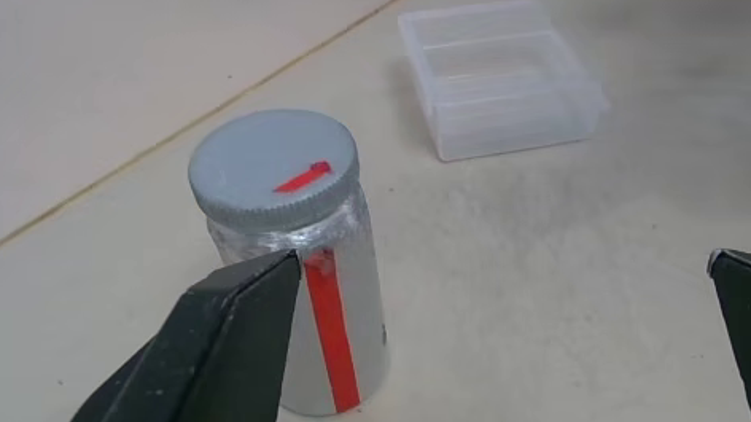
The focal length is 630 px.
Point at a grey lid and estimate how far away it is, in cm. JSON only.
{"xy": [263, 153], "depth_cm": 17.8}
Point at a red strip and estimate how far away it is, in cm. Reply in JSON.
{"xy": [319, 266], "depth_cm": 18.8}
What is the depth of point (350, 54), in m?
0.410
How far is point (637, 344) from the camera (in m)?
0.253
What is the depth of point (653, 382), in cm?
24.1
